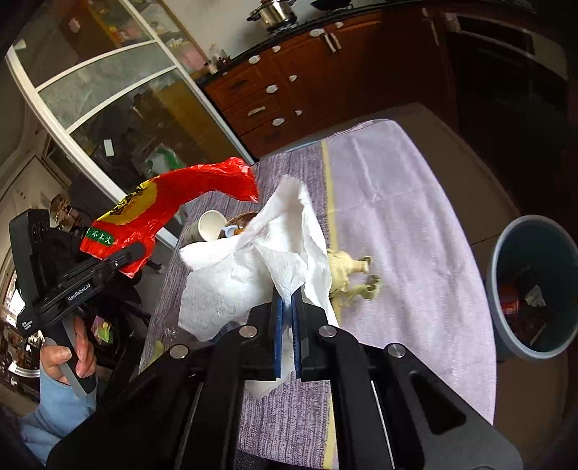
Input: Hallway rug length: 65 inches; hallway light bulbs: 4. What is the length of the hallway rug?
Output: The hallway rug is 65 inches long.
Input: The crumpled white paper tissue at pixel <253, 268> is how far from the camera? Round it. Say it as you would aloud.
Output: thirteen centimetres
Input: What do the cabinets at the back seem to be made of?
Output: Dark reddish-brown wood
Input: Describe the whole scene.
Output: A long table covered with a purplish-grey cloth holds a crumpled white sheet, a cup and a pale yellow object. On the left, a hand holds a black gripping tool next to a shiny red wrapper, and black gripper parts fill the bottom of the view. Dark wooden cabinets stand behind the table, and a round bin is on the floor to the right.
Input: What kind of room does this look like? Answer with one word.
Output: Kitchen
